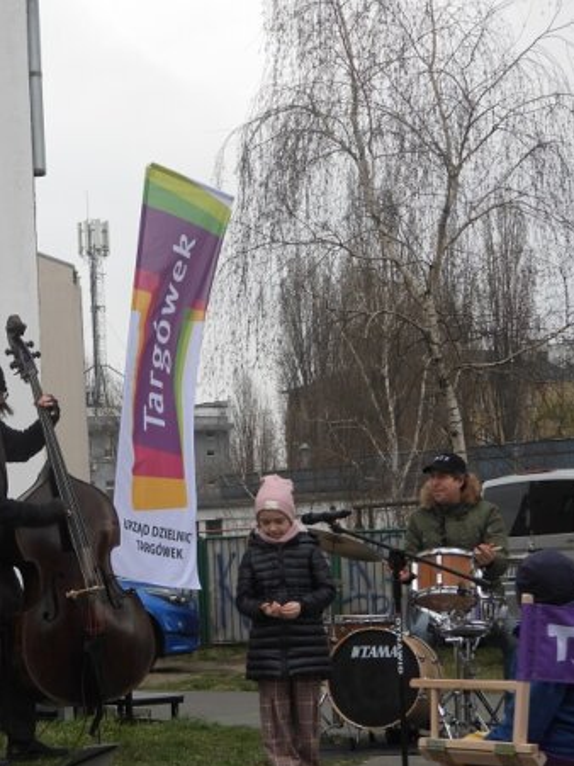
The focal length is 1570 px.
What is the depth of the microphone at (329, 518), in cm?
792.6
